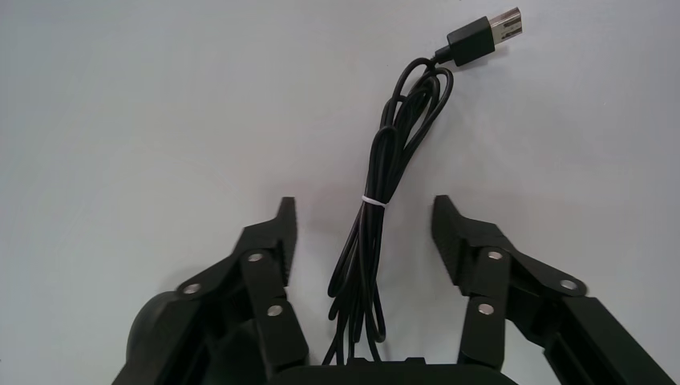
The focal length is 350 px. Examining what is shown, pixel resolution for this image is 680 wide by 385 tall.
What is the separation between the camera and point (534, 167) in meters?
0.16

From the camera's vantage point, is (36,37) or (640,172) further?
(36,37)

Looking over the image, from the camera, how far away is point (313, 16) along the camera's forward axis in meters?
0.18

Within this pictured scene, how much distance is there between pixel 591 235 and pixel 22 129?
1.049 feet

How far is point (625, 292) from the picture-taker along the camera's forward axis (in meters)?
0.15

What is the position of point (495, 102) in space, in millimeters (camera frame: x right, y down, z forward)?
(73, -45, 165)

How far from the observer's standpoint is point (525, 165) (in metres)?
0.16

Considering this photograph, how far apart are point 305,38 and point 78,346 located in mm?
220

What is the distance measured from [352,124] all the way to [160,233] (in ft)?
0.40

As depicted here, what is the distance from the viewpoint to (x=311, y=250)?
180 mm

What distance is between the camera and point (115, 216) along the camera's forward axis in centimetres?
20.1

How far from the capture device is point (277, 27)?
0.18m

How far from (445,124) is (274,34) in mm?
101

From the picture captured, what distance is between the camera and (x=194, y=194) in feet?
0.63

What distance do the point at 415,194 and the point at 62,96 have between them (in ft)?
0.71

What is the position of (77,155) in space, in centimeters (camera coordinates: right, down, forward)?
(-15.7, -2.5, 20.6)

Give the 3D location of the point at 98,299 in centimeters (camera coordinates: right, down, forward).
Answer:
(-14.2, 6.0, 20.2)

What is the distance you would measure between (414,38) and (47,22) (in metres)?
0.22

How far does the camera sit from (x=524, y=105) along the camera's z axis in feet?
0.54
